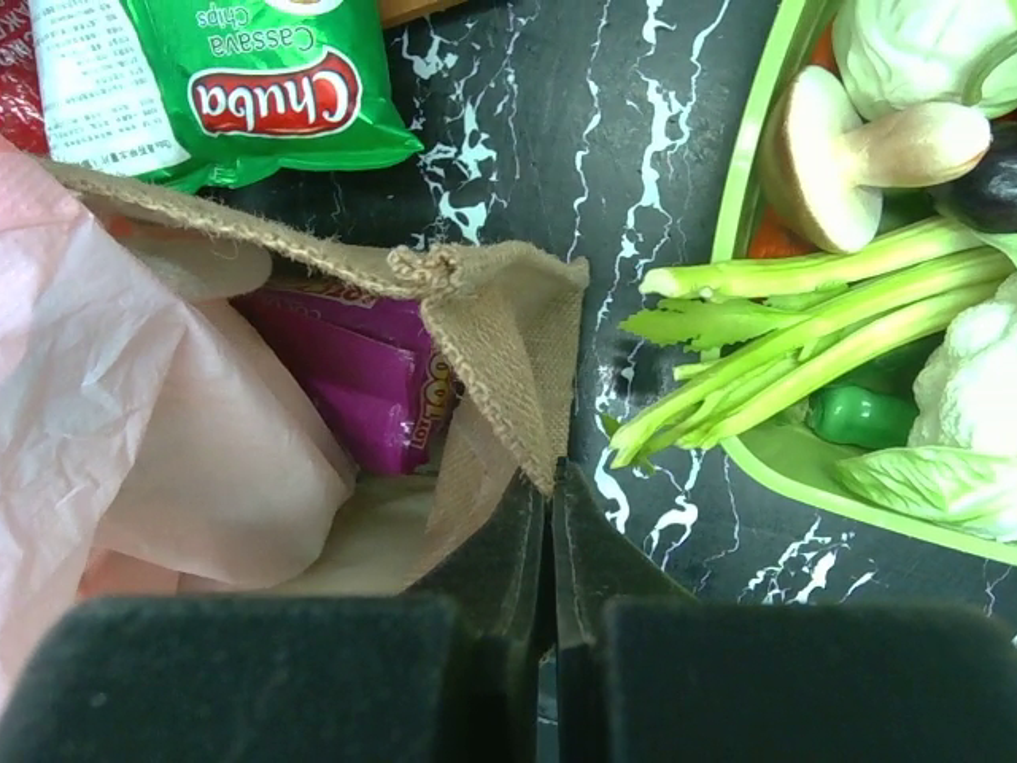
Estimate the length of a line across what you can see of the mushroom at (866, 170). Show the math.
True span ≈ 5.3 cm
Opposite edges: (846, 252), (881, 116)
Span in the image = sqrt((881 - 846)^2 + (252 - 116)^2) = 140 px
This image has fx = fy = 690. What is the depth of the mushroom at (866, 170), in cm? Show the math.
Distance = focal length * true span / span in the image = 690 * 5.3 / 140 = 26.1 cm
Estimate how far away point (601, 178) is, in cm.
36.8
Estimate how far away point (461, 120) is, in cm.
37.2
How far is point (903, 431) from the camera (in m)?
0.334
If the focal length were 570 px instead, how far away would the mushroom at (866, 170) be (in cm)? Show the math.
Distance = focal length * true span / span in the image = 570 * 5.3 / 140 = 21.6 cm
